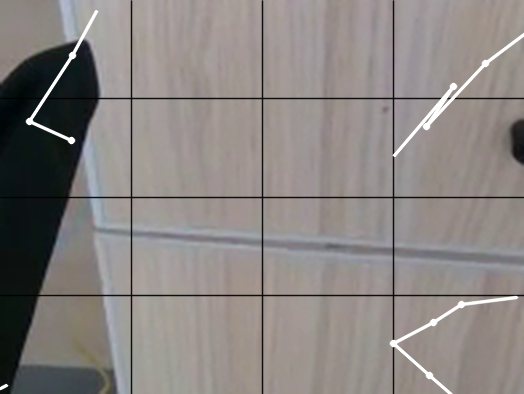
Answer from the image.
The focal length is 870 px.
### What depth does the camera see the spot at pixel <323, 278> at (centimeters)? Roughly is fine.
~37 centimeters

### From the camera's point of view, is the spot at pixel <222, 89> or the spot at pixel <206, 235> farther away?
the spot at pixel <206, 235>

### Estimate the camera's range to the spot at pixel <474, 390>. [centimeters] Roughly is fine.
~41 centimeters

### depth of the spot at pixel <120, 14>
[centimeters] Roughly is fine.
~29 centimeters

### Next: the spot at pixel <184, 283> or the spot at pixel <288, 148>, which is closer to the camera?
the spot at pixel <288, 148>

